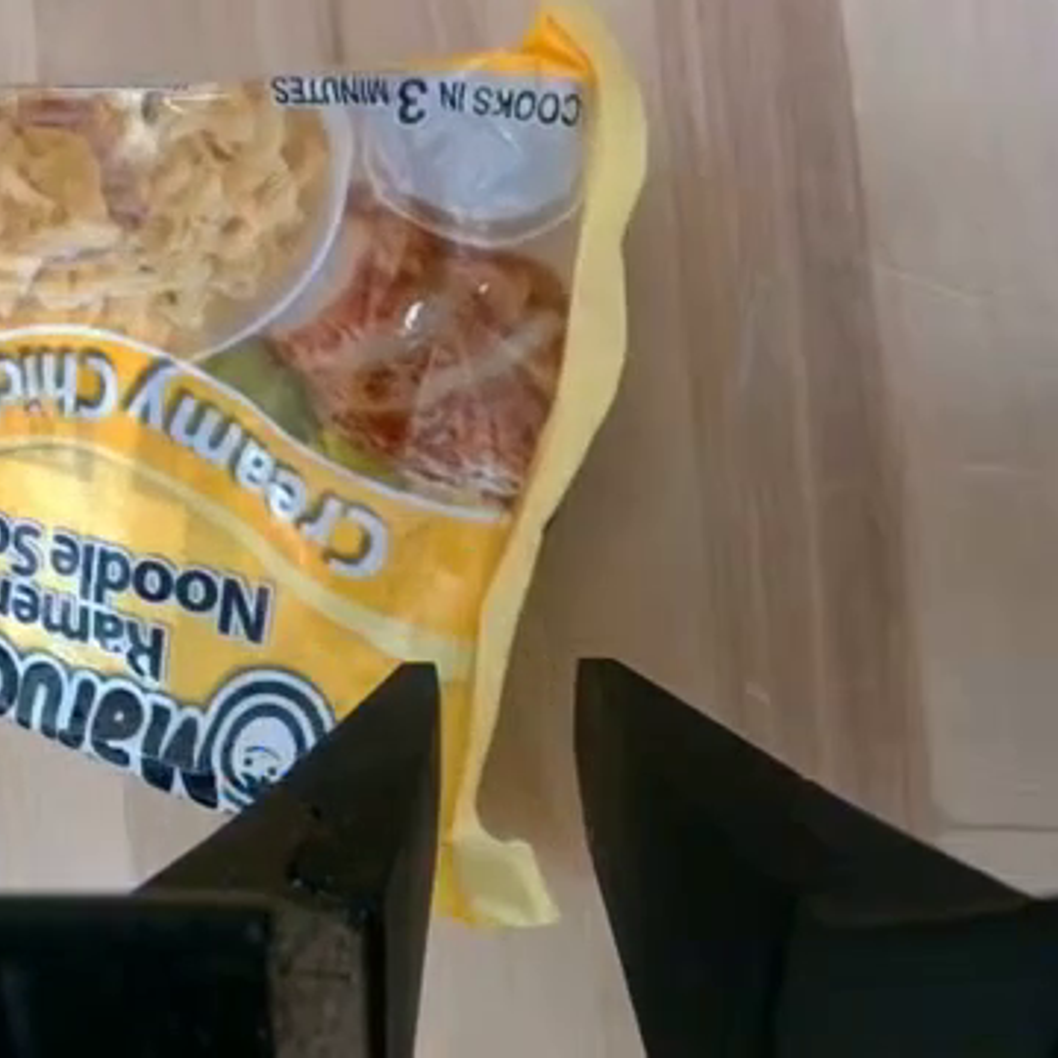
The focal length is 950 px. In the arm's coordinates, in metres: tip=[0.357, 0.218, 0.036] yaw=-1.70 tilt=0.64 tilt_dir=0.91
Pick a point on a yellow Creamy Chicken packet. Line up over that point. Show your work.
Yellow Creamy Chicken packet: pixel (216, 412)
Spot straight below the gripper: (523, 686)
Gap right in the image ≈ -0.043 m
Gap up in the image ≈ 0.035 m
Image right, in the arm's axes = (cos(yaw), sin(yaw)) = (cos(-1.70), sin(-1.70)) = (-0.129, -0.992)
Image up, in the arm's axes = (-sin(yaw), cos(yaw)) = (0.992, -0.129)
Move = gap right · image right + gap up · image up = -0.043 · (-0.129, -0.992) + 0.035 · (0.992, -0.129) = (0.040, 0.038) m
Target = tip + move = (0.357, 0.218) + (0.040, 0.038) = (0.397, 0.256) m
Distance to move = √(0.040² + 0.038²) = 0.055 m
Lined up before moving (within 0.02 m)? 0.055 ≥ 0.02, so no
